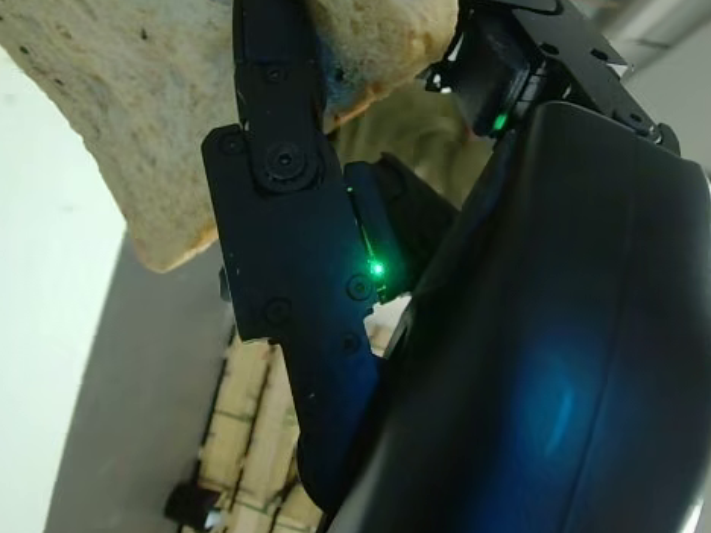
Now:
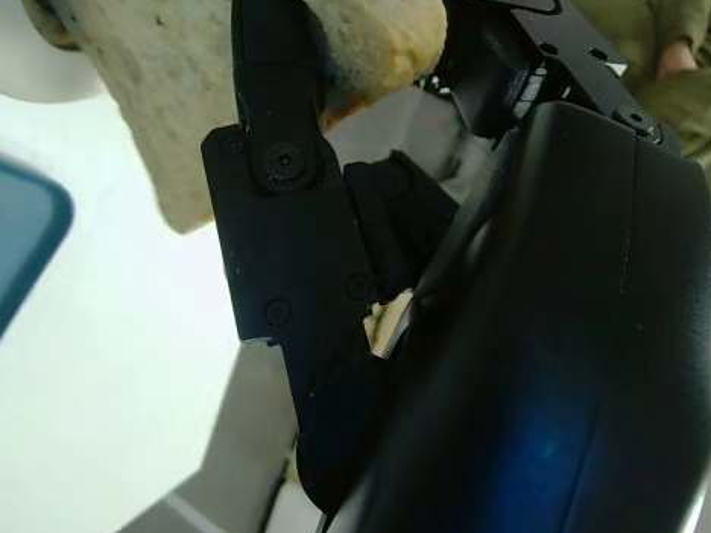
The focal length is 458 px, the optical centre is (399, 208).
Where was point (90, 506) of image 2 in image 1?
out of view
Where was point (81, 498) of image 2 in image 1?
out of view
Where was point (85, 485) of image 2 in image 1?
out of view
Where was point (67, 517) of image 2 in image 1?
out of view
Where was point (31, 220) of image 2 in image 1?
out of view
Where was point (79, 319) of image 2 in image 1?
out of view
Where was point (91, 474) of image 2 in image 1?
out of view
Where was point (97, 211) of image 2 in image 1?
out of view
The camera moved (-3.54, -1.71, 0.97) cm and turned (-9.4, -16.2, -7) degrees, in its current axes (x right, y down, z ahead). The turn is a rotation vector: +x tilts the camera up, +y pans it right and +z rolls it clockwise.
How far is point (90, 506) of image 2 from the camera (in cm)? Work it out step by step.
Match in image 1: out of view, so can't triangulate
Depth ≈ 51.0 cm
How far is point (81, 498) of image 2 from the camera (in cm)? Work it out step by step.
Match in image 1: out of view, so can't triangulate
Depth ≈ 48.9 cm
